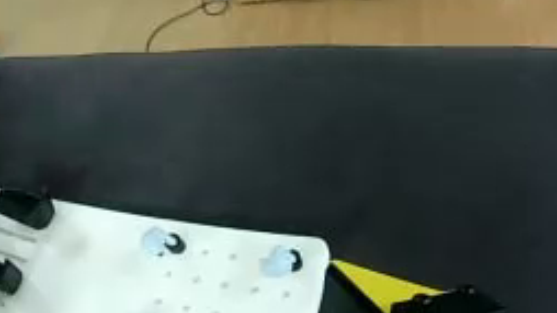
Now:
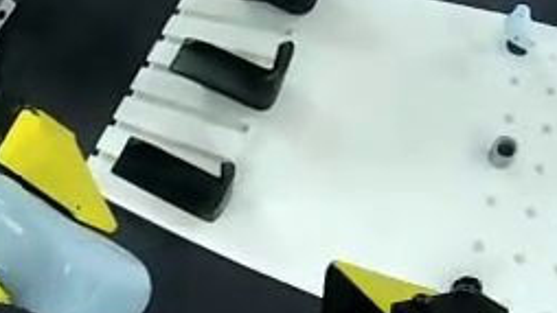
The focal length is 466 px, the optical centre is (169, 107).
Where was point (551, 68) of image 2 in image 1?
[201, 262]
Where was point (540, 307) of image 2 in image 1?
out of view
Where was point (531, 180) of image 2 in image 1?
out of view
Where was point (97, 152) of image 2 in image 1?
out of view
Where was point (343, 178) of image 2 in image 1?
out of view
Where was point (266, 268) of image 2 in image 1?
out of view
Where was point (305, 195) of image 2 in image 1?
out of view
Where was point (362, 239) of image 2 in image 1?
out of view
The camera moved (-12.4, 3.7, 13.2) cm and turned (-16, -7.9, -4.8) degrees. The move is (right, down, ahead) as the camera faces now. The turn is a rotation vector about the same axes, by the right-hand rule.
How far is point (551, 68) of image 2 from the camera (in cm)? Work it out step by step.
In image 1: (201, 262)
Lens distortion: too large to triangulate
Depth ≈ 16.2 cm
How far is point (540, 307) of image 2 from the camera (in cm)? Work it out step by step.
In image 1: out of view, so can't triangulate
Depth ≈ 12.3 cm
